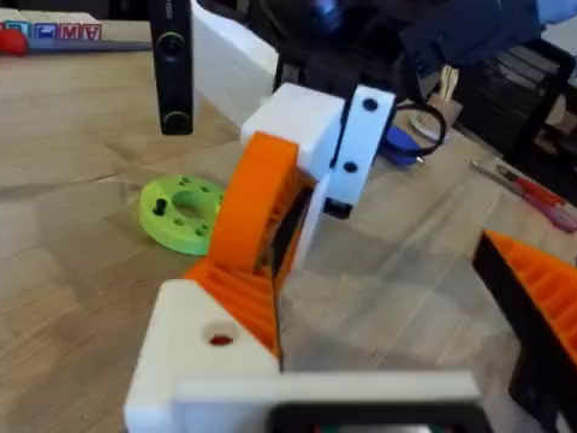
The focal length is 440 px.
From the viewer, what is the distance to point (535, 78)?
1.490 m

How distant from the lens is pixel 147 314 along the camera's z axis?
0.998 ft

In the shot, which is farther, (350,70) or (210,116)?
(210,116)

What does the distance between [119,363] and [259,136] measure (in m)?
0.182

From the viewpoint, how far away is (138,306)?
30.6 centimetres

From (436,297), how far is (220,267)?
1.145ft

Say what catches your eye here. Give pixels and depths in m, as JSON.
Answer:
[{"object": "holder", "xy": [172, 230], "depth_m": 0.349}]

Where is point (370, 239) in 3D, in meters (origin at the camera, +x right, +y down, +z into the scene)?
(0.091, 0.026, 0.485)

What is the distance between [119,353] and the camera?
275 mm

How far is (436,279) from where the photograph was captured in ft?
1.559

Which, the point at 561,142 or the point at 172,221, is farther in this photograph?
the point at 561,142

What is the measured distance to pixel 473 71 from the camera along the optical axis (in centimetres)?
162.3

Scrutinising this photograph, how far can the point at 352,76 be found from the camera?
8.13 inches

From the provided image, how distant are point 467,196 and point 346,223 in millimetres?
281

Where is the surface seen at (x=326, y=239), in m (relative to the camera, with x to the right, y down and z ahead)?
(0.039, 0.024, 0.452)

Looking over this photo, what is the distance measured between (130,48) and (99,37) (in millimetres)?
45

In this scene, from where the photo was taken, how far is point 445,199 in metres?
0.638

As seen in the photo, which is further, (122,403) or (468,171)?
(468,171)
